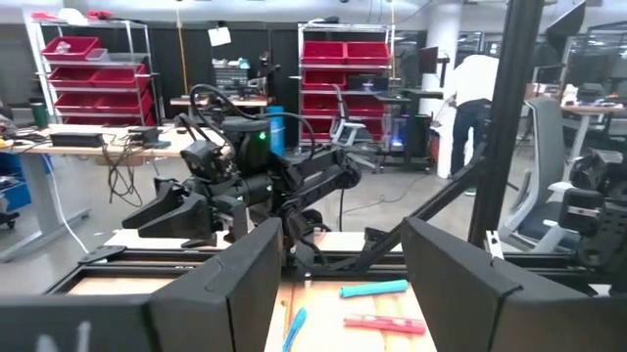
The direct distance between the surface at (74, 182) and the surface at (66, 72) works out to 127 cm.
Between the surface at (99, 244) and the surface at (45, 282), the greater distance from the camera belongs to the surface at (99, 244).
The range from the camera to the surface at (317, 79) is 445 cm.
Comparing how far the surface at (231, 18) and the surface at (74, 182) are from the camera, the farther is the surface at (231, 18).
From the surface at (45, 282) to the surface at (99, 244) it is 43 cm.
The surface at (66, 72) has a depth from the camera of 358 cm.
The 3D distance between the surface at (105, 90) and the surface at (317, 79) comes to 261 cm.
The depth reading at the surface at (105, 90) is 358 cm.
